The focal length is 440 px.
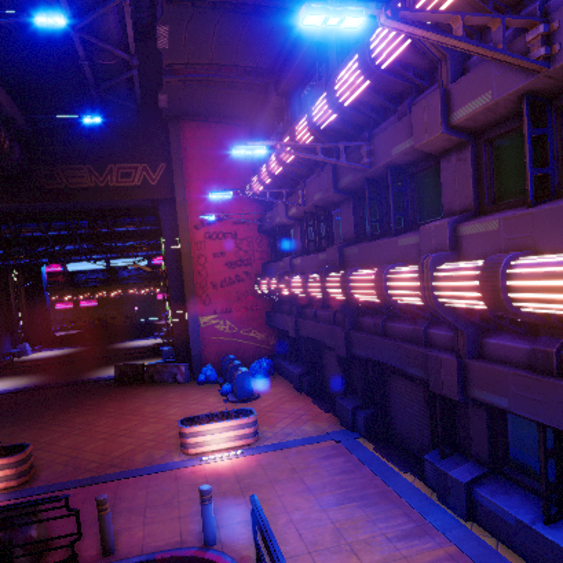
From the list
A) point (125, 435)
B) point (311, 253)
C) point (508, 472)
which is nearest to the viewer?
point (508, 472)

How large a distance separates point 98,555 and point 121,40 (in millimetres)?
18119

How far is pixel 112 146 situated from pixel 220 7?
11.5 meters

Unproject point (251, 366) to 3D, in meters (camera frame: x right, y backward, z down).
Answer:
(-1.47, -21.02, 4.16)

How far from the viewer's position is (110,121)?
74.0 feet

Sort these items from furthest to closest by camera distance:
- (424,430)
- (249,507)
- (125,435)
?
(125,435) > (424,430) > (249,507)

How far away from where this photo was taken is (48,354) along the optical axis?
117 ft

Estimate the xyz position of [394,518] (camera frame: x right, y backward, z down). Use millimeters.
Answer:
(2137, -8161, 4508)

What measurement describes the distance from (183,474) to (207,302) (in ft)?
37.6

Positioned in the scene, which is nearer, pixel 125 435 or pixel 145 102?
pixel 125 435

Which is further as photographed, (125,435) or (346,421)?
(125,435)

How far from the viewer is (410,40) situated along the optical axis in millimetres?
8096

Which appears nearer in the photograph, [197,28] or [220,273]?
[197,28]

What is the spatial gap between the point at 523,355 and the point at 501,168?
316 cm

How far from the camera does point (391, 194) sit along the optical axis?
10.1m

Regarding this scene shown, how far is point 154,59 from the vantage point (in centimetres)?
2341

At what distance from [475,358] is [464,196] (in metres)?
2.93

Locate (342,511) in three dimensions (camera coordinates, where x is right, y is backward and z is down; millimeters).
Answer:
(1199, -8542, 4585)

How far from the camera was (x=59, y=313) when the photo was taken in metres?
68.0

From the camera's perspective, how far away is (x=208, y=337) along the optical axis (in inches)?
849

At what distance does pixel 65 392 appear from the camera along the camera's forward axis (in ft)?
69.0

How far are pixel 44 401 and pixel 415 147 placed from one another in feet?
62.8

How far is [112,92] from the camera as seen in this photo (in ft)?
70.3
